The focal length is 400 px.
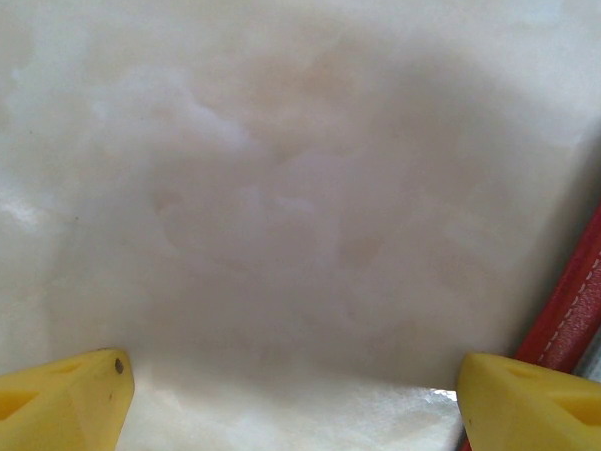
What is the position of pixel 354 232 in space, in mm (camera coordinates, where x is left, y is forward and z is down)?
(-12, 87, 2)

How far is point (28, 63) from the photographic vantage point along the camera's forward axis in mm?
77

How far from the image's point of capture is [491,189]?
8.5 centimetres

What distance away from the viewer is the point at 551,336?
9.1 centimetres

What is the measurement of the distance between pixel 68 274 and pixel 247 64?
6.1cm

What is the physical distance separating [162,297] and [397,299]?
0.054m

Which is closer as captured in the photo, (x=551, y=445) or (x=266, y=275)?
(x=551, y=445)

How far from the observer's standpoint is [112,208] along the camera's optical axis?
0.275 feet

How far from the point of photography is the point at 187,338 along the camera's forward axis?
0.300 ft

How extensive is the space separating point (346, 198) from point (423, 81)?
0.028m

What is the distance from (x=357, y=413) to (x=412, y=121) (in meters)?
0.070

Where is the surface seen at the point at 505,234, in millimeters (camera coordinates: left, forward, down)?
(-45, 87, 2)

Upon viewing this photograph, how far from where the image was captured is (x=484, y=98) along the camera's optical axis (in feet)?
0.264

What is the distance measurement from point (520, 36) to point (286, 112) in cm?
4.9

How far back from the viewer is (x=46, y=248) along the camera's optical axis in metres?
0.085

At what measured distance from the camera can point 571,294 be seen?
8.9cm

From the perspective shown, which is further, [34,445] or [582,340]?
[582,340]

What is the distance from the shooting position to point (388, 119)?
8.1cm

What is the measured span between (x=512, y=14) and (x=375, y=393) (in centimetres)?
8.8

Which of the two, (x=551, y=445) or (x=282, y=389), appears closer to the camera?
(x=551, y=445)

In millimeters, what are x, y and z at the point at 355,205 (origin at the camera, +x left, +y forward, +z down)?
(-12, 85, -4)
